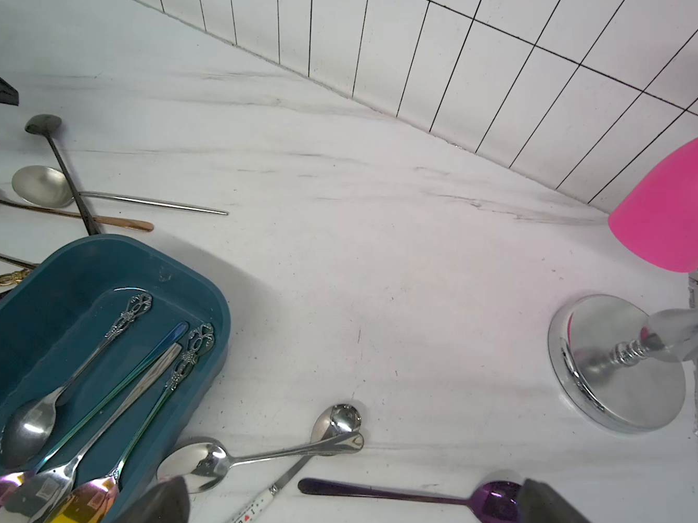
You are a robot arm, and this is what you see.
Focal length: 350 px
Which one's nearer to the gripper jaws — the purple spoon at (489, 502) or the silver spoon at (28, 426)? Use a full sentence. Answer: Comparing the purple spoon at (489, 502) with the silver spoon at (28, 426), the fingertips are nearer to the purple spoon.
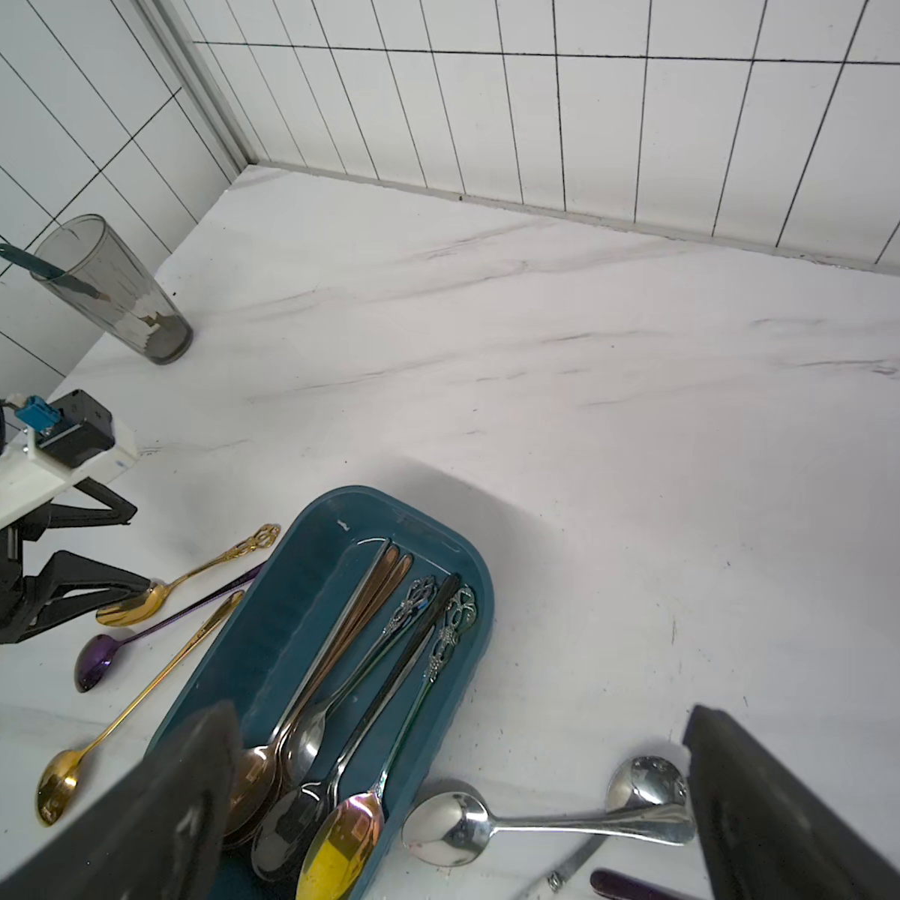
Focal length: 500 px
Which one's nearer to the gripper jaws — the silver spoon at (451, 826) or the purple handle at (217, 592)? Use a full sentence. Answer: Comparing the silver spoon at (451, 826) with the purple handle at (217, 592), the fingertips are nearer to the silver spoon.
